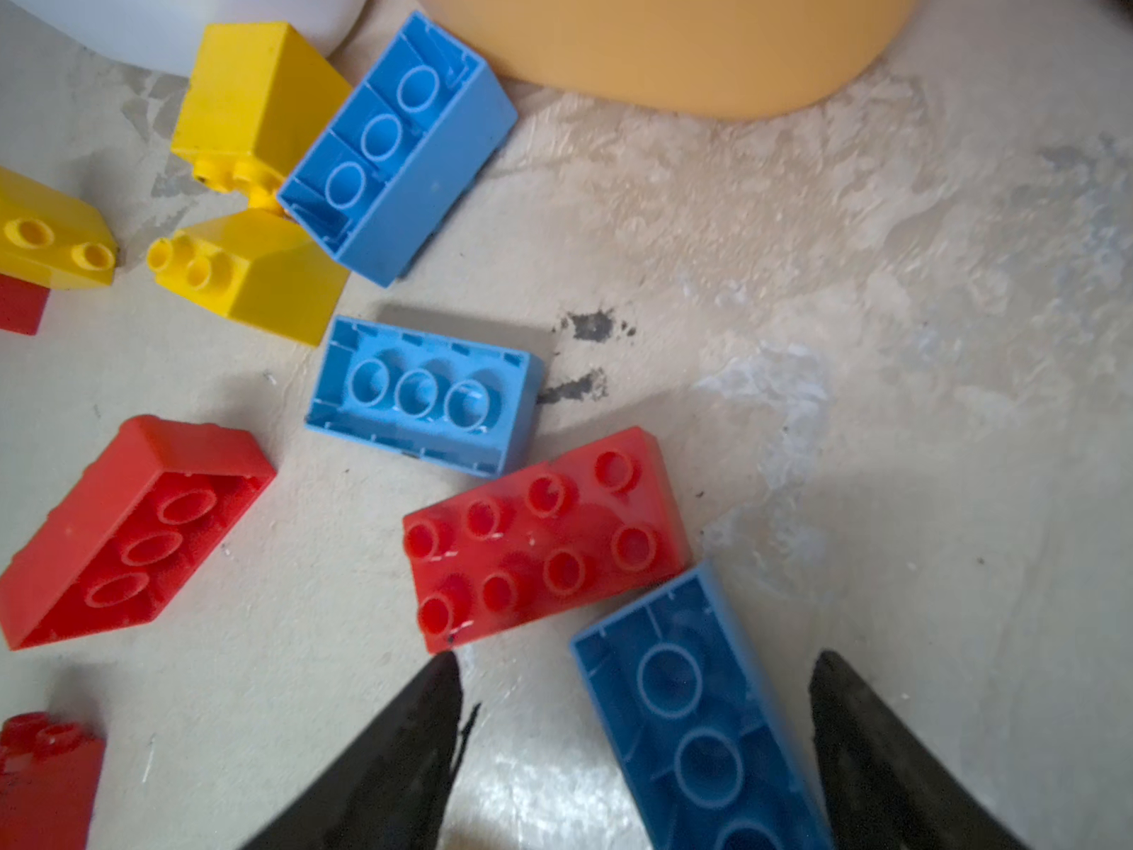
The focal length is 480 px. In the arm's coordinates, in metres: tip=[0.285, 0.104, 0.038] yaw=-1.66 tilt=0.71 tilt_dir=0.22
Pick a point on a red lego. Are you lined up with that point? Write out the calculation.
Red lego: at (566, 535)
Spot straight below the gripper: (635, 687)
Offset right in the image ~ -0.018 m
Offset up in the image ~ 0.029 m
Image right, in the arm's axes = (cos(yaw), sin(yaw)) = (cos(-1.66), sin(-1.66)) = (-0.089, -0.996)
Image up, in the arm's axes = (-sin(yaw), cos(yaw)) = (0.996, -0.089)
Move = offset right * image right + offset up * image up = -0.018 * (-0.089, -0.996) + 0.029 * (0.996, -0.089) = (0.030, 0.015) m
New position = tip + move = (0.285, 0.104) + (0.030, 0.015) = (0.315, 0.119) m
Distance to move = sqrt(0.030**2 + 0.015**2) = 0.034 m
Lined up (within 0.02 m)? 0.034 >= 0.02, so no
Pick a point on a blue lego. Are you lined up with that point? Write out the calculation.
Blue lego: at (401, 151)
Spot straight below the gripper: (635, 687)
Offset right in the image ~ -0.066 m
Offset up in the image ~ 0.127 m
Image right, in the arm's axes = (cos(yaw), sin(yaw)) = (cos(-1.66), sin(-1.66)) = (-0.089, -0.996)
Image up, in the arm's axes = (-sin(yaw), cos(yaw)) = (0.996, -0.089)
Move = offset right * image right + offset up * image up = -0.066 * (-0.089, -0.996) + 0.127 * (0.996, -0.089) = (0.132, 0.054) m
New position = tip + move = (0.285, 0.104) + (0.132, 0.054) = (0.417, 0.158) m
Distance to move = sqrt(0.132**2 + 0.054**2) = 0.143 m
Lined up (within 0.02 m)? 0.143 >= 0.02, so no
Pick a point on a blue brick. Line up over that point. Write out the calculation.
Blue brick: at (429, 397)
Spot straight below the gripper: (635, 687)
Offset right in the image ~ -0.063 m
Offset up in the image ~ 0.065 m
Image right, in the arm's axes = (cos(yaw), sin(yaw)) = (cos(-1.66), sin(-1.66)) = (-0.089, -0.996)
Image up, in the arm's axes = (-sin(yaw), cos(yaw)) = (0.996, -0.089)
Move = offset right * image right + offset up * image up = -0.063 * (-0.089, -0.996) + 0.065 * (0.996, -0.089) = (0.070, 0.057) m
New position = tip + move = (0.285, 0.104) + (0.070, 0.057) = (0.355, 0.161) m
Distance to move = sqrt(0.070**2 + 0.057**2) = 0.090 m
Lined up before the move (within 0.02 m)? 0.090 >= 0.02, so no
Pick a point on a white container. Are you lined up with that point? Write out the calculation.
White container: at (146, 33)
Spot straight below the gripper: (635, 687)
Offset right in the image ~ -0.153 m
Offset up in the image ~ 0.173 m
Image right, in the arm's axes = (cos(yaw), sin(yaw)) = (cos(-1.66), sin(-1.66)) = (-0.089, -0.996)
Image up, in the arm's axes = (-sin(yaw), cos(yaw)) = (0.996, -0.089)
Move = offset right * image right + offset up * image up = -0.153 * (-0.089, -0.996) + 0.173 * (0.996, -0.089) = (0.186, 0.137) m
New position = tip + move = (0.285, 0.104) + (0.186, 0.137) = (0.471, 0.241) m
Distance to move = sqrt(0.186**2 + 0.137**2) = 0.231 m
Lined up (within 0.02 m)? 0.231 >= 0.02, so no
